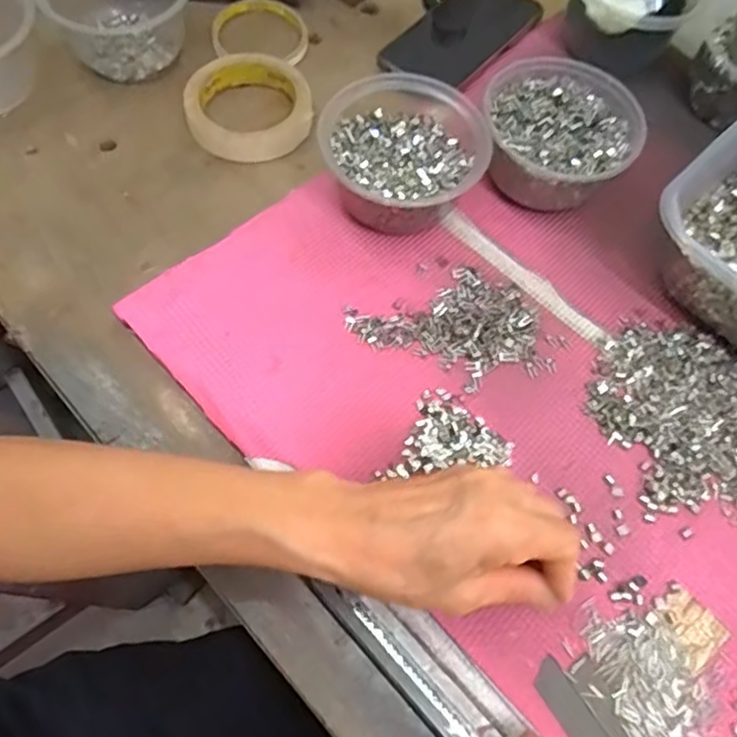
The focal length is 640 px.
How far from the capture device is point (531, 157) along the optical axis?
451mm

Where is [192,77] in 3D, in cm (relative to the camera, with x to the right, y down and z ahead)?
(-13.9, -23.0, 50.9)

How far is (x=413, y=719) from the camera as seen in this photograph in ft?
1.13

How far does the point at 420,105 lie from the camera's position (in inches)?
18.72

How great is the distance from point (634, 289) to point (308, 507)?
29.7cm

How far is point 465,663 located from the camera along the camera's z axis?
350mm

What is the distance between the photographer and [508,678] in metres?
0.35

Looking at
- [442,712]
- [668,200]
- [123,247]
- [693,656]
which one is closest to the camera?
[442,712]

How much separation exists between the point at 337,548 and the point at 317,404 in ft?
0.41

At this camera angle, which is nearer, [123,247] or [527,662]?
[527,662]

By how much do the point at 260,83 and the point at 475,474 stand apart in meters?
0.40

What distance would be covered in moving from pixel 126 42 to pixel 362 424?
377 millimetres

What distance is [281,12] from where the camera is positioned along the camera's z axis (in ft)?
1.93

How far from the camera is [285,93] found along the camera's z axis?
0.54 meters

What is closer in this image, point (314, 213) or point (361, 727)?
point (361, 727)

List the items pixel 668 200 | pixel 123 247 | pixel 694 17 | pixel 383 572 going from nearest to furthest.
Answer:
pixel 383 572 < pixel 668 200 < pixel 123 247 < pixel 694 17

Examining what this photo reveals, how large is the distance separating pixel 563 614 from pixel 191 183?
38.7cm

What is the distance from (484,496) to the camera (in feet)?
0.98

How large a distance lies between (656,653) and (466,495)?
6.29 inches

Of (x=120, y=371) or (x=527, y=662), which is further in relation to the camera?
(x=120, y=371)

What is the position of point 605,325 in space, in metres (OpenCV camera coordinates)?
(0.165, -0.030, 0.450)

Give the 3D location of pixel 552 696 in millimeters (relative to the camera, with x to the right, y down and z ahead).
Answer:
(98, 175, 343)

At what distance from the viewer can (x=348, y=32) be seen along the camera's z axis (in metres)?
0.59
